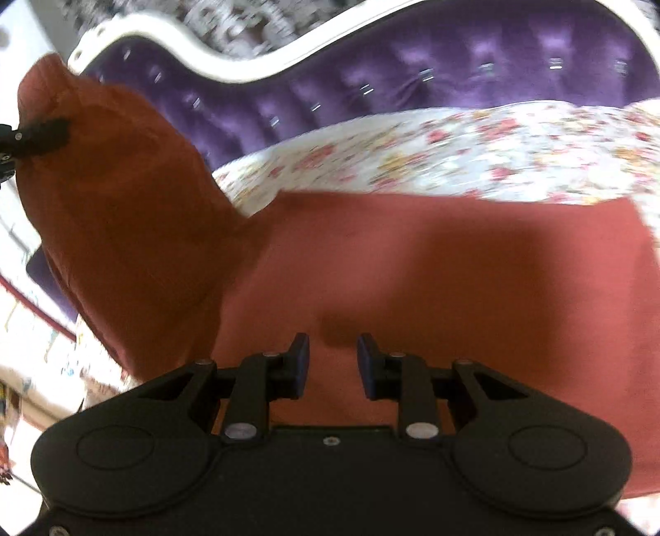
Can you tell how far point (302, 32) is from the camera? Spell it out.
Forty-four centimetres.
Who's farther from the camera here, point (382, 58) or point (508, 342)?
Point (382, 58).
I need to know which is nearer the camera, point (414, 421) or point (500, 331).
Point (414, 421).
How far off is point (307, 35) from whoever took this picture? Spell it out.
Forty-two centimetres.
Could you estimate how far point (338, 32) is from the camera? Spell it out.
Thirty-nine centimetres.
Find the distance between point (382, 58) and point (302, 32). Spell it out.
Nineteen centimetres.
